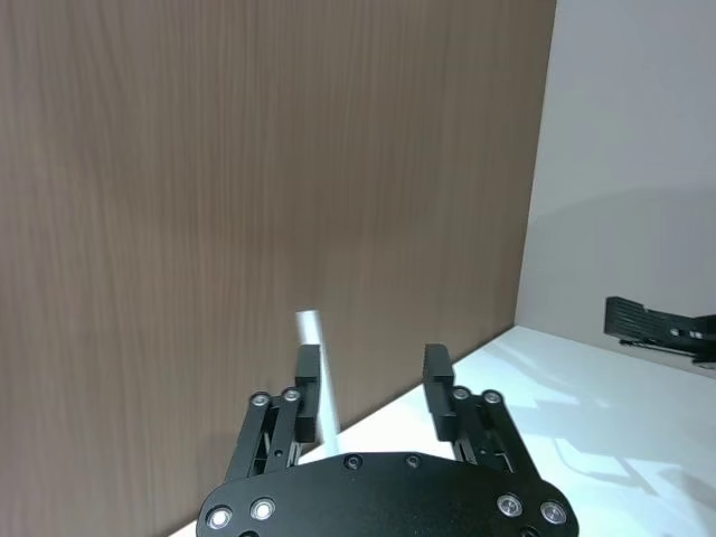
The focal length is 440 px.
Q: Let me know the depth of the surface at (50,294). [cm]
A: approximately 23.4 centimetres
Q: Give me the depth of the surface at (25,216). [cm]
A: approximately 21.8 centimetres
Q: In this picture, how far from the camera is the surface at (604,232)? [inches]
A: approximately 28.5 inches
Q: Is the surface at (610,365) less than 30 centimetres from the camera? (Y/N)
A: N
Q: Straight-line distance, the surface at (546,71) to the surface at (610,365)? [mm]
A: approximately 494 millimetres
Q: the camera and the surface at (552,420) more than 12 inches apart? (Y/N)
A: Y
